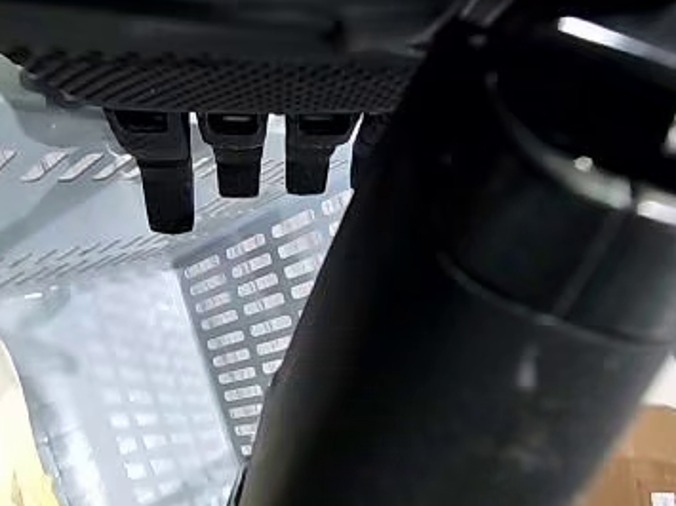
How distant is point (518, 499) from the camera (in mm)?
67

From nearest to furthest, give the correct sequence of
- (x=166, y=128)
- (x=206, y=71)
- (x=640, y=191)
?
(x=640, y=191) → (x=206, y=71) → (x=166, y=128)

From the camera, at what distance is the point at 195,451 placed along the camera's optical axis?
1.343ft

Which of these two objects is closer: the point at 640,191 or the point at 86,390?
the point at 640,191

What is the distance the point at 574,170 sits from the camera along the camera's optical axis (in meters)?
0.051

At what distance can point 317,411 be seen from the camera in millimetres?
69

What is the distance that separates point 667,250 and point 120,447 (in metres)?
0.368

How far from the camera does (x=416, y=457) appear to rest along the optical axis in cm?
6.5

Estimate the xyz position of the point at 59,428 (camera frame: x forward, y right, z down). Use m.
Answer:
(0.326, -0.166, 0.106)

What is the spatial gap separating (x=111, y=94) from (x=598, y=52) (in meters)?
0.064

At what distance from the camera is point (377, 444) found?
65 millimetres

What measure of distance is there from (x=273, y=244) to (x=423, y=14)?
1.137 ft

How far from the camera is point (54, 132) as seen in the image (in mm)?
161

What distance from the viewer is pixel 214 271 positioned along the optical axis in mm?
418

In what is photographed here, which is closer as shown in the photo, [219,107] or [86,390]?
[219,107]

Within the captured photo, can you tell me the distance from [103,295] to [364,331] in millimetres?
351

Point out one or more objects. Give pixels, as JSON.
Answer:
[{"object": "mesh floor", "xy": [105, 434]}]

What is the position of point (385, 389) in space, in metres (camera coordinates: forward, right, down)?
(0.062, 0.005, 0.015)
